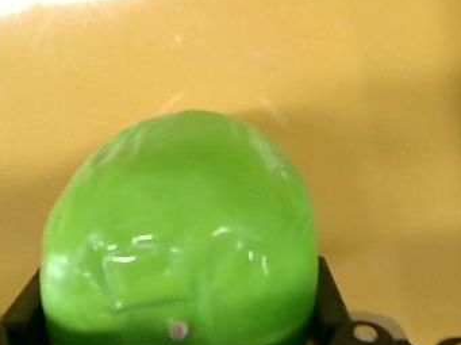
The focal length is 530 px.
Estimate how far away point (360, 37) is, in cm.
17.7
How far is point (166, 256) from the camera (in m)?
0.12
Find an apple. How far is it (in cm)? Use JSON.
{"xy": [179, 282], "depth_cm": 11.7}
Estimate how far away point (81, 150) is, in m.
0.19
